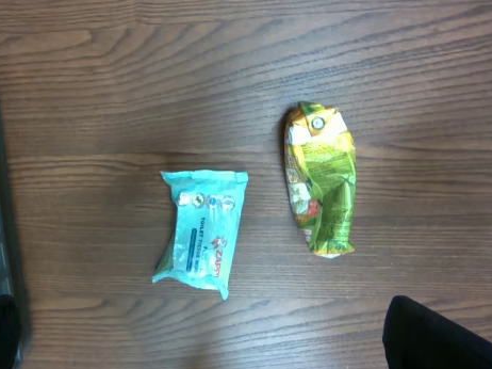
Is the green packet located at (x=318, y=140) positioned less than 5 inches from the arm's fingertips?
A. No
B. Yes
A

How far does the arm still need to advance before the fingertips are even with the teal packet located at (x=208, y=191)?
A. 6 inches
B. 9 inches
B

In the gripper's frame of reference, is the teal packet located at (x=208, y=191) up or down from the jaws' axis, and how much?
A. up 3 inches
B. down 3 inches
B

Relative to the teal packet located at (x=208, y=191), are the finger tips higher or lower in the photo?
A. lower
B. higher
A

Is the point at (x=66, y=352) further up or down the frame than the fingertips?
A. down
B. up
A

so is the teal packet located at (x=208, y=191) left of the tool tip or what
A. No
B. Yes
A

